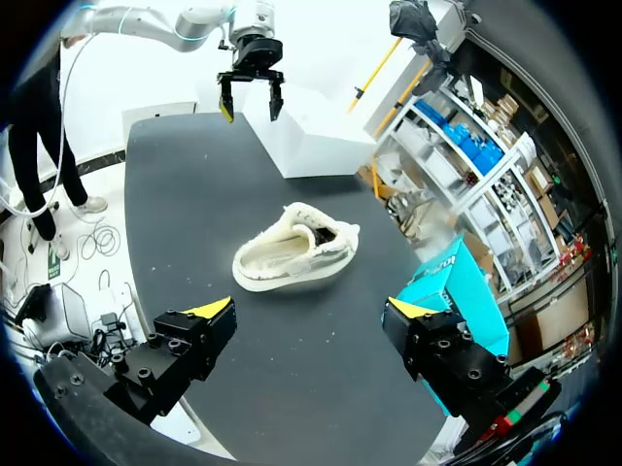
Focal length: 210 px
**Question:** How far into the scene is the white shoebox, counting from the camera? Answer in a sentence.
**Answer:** The camera is separated from the white shoebox by 17.5 inches.

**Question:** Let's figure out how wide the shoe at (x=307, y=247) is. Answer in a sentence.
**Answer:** To fit around the shoe at (x=307, y=247), the fingers should spread 4.9 inches.

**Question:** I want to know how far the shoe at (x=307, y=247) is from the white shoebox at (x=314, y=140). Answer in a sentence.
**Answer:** A straight line from the shoe at (x=307, y=247) to the white shoebox at (x=314, y=140) would be 10.2 inches long.

